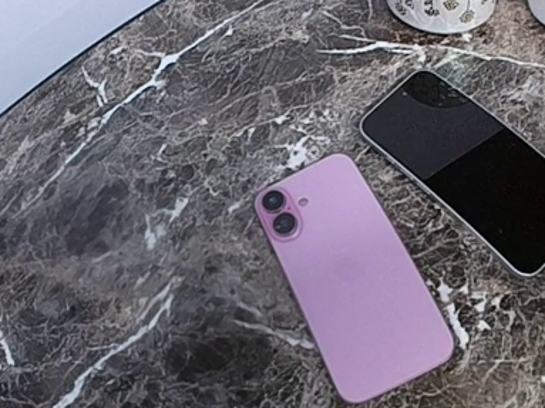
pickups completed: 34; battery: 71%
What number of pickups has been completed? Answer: 34 pickups
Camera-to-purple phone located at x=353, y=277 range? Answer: The depth of the purple phone located at x=353, y=277 is 0.270 m.
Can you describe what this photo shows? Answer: A pinkish-purple phone lies face down on a dark brown-grey marbled surface with white veins, and a phone with a dark screen lies face up to its right. Part of a pale patterned container shows at the top edge. A light, plain area fills the upper left corner beyond the edge of the surface.
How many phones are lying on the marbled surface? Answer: There are two phones.
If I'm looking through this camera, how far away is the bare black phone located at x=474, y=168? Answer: From where the picture was taken, the bare black phone located at x=474, y=168 is about 0.259 m away.
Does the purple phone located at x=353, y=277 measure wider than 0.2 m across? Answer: no
